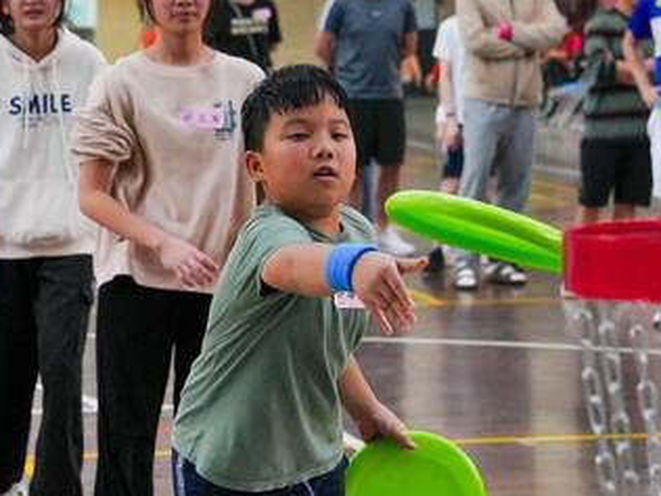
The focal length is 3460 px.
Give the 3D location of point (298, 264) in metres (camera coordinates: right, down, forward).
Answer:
(-0.06, 0.03, 5.94)

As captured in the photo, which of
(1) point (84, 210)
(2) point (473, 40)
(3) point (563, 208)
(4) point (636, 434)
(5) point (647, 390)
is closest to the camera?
(5) point (647, 390)

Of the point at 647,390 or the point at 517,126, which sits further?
the point at 517,126

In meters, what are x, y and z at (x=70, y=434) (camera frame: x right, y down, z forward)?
(-0.82, 0.58, 10.83)

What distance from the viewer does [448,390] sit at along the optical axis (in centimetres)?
1560

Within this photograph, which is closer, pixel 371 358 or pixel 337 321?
pixel 337 321

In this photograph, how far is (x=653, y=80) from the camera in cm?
1878

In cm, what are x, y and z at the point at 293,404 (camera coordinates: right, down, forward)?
(-7, 30, 659)

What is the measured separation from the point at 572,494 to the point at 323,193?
6.09 meters

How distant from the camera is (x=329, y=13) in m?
22.6

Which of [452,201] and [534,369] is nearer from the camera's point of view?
[452,201]

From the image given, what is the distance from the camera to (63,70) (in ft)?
35.7

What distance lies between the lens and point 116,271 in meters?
9.00

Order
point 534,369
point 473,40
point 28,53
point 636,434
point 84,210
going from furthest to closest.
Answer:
point 473,40 > point 534,369 > point 636,434 > point 28,53 > point 84,210

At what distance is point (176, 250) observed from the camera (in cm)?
817

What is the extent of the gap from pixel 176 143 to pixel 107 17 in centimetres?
4098

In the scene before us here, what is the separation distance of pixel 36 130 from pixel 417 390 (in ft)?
16.4

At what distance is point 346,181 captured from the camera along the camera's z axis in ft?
21.0

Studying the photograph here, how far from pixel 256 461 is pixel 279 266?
2.02 ft

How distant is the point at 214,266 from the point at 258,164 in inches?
66.9

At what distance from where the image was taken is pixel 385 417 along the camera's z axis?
687 centimetres

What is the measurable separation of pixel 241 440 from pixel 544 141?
101 feet

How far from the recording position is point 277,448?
6.53 metres
